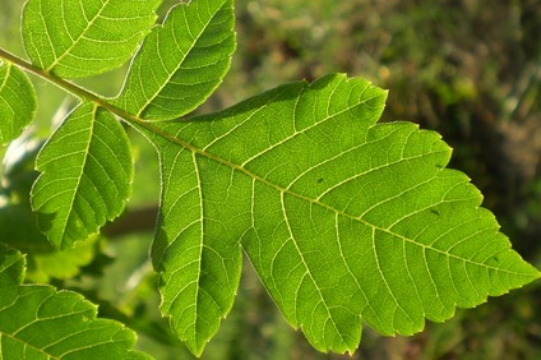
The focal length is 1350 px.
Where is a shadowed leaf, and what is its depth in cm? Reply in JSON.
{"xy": [82, 176], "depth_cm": 23.3}
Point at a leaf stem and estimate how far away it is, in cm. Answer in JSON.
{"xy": [31, 68], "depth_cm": 23.6}
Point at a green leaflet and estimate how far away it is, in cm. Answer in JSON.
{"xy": [96, 7], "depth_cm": 23.2}
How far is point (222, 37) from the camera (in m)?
0.23
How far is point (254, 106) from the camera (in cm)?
22.9
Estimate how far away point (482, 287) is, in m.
0.22
